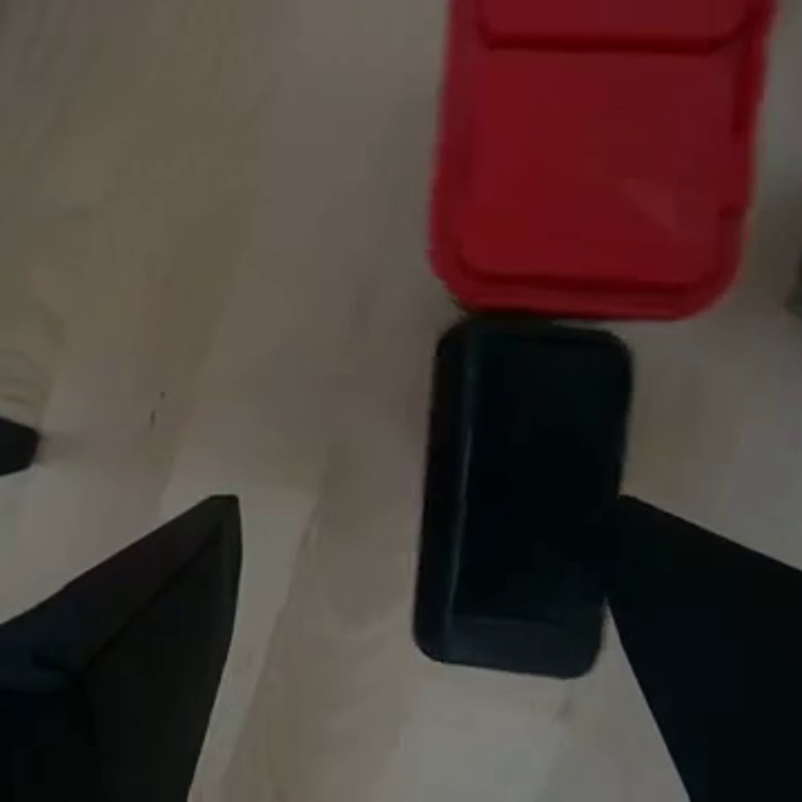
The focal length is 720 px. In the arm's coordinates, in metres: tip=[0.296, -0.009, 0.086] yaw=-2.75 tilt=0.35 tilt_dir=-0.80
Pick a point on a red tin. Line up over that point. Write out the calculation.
Red tin: at (598, 145)
Going straight down, the gripper lands at: (425, 524)
Offset right in the picture ≈ 0.026 m
Offset up in the picture ≈ 0.057 m
Picture right, in the arm's axes = (cos(yaw), sin(yaw)) = (cos(-2.75), sin(-2.75)) = (-0.924, -0.382)
Picture up, in the arm's axes = (-sin(yaw), cos(yaw)) = (0.382, -0.924)
Move = offset right × picture right + offset up × picture up = 0.026 × (-0.924, -0.382) + 0.057 × (0.382, -0.924) = (-0.002, -0.063) m
New position = tip + move = (0.296, -0.009) + (-0.002, -0.063) = (0.294, -0.072) m
Length of the move = √((-0.002)² + (-0.063)²) = 0.063 m
Lined up before the move (within 0.02 m)? 0.063 ≥ 0.02, so no
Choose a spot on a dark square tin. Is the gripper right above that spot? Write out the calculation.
Dark square tin: at (517, 502)
Going straight down, the gripper lands at: (425, 524)
Offset right in the picture ≈ 0.015 m
Offset up in the picture ≈ 0.004 m
Picture right, in the arm's axes = (cos(yaw), sin(yaw)) = (cos(-2.75), sin(-2.75)) = (-0.924, -0.382)
Picture up, in the arm's axes = (-sin(yaw), cos(yaw)) = (0.382, -0.924)
Move = offset right × picture right + offset up × picture up = 0.015 × (-0.924, -0.382) + 0.004 × (0.382, -0.924) = (-0.012, -0.009) m
New position = tip + move = (0.296, -0.009) + (-0.012, -0.009) = (0.284, -0.018) m
Length of the move = √((-0.012)² + (-0.009)²) = 0.015 m
Lined up (within 0.02 m)? 0.015 < 0.02, so yes
